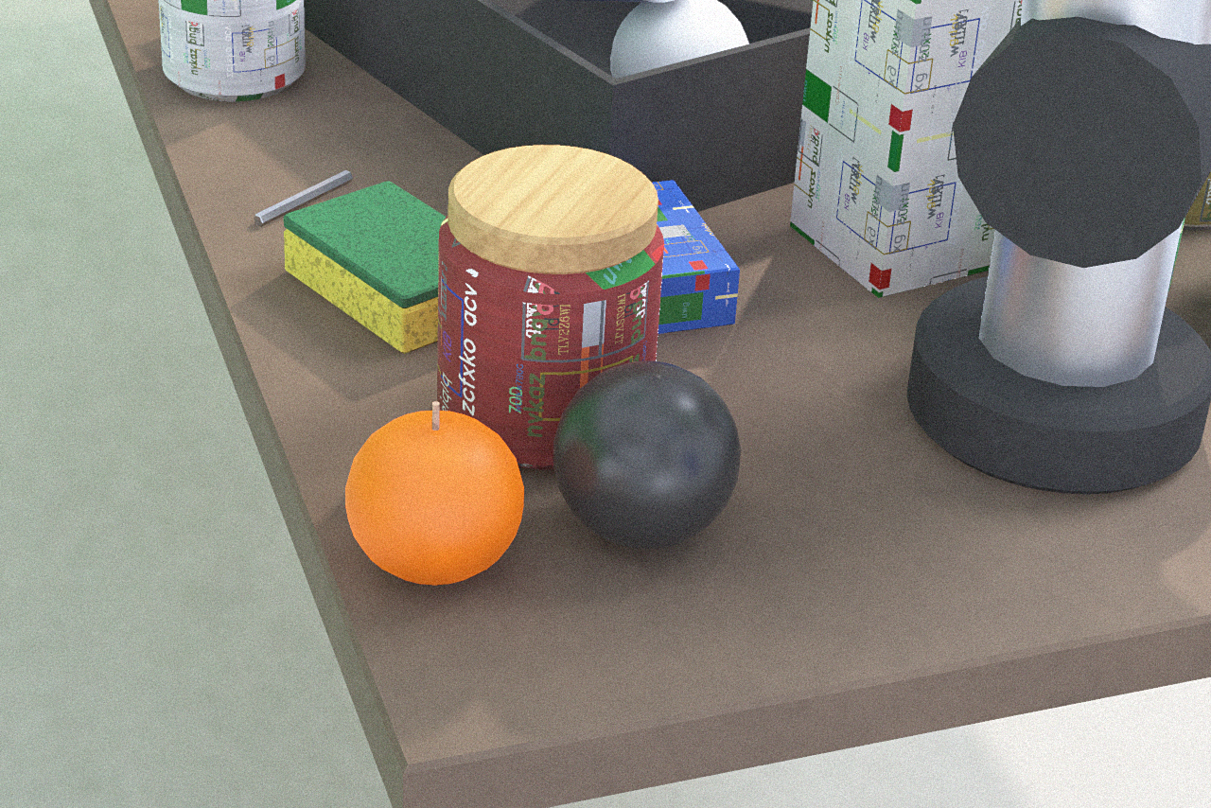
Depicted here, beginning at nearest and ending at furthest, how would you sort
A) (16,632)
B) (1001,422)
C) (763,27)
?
(1001,422), (763,27), (16,632)

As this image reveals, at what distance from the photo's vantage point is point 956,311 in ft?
2.989

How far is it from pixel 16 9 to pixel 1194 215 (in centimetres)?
212.7

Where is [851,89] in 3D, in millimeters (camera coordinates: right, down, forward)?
(104, -132, 968)

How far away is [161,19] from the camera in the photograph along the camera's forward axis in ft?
3.650

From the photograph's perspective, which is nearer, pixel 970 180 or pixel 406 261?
pixel 970 180

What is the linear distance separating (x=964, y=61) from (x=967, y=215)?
75mm

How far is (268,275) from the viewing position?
97.9 cm

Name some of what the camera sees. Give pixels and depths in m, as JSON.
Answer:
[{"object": "ball", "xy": [646, 454], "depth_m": 0.784}, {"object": "jar", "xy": [543, 287], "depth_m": 0.818}]

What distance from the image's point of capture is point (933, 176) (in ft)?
3.170

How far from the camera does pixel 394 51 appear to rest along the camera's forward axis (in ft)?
3.695

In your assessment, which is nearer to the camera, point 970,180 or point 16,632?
point 970,180

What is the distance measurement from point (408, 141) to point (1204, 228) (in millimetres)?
372

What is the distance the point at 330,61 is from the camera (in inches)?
45.84

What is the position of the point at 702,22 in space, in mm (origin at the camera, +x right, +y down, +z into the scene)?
(45, -177, 1068)

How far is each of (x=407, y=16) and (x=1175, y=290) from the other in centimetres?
38.4

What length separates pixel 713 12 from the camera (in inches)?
42.30

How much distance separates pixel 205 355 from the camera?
221.4 cm
